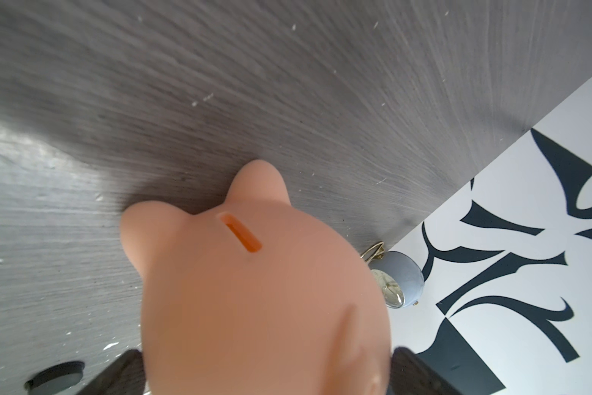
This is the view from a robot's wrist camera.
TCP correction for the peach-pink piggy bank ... right: 0.1 cm and up: 2.8 cm
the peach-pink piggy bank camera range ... 7.6 cm
